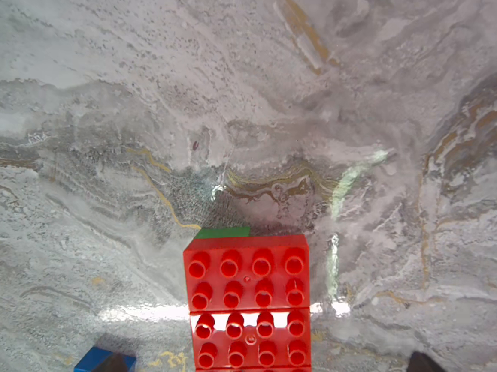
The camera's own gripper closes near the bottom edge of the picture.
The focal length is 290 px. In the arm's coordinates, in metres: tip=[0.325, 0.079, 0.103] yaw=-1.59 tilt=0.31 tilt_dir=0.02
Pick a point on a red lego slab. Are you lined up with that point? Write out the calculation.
Red lego slab: at (249, 301)
Going straight down, the gripper lands at: (267, 297)
Error right in the picture ≈ -0.010 m
Error up in the picture ≈ -0.004 m
Picture right, in the arm's axes = (cos(yaw), sin(yaw)) = (cos(-1.59), sin(-1.59)) = (-0.019, -1.000)
Picture up, in the arm's axes = (-sin(yaw), cos(yaw)) = (1.000, -0.019)
Move = error right × picture right + error up × picture up = -0.010 × (-0.019, -1.000) + (-0.004) × (1.000, -0.019) = (-0.004, 0.010) m
Goal = tip + move = (0.325, 0.079) + (-0.004, 0.010) = (0.321, 0.089) m
Distance to move = √((-0.004)² + 0.010²) = 0.011 m
Lined up (within 0.02 m)? 0.011 < 0.02, so yes
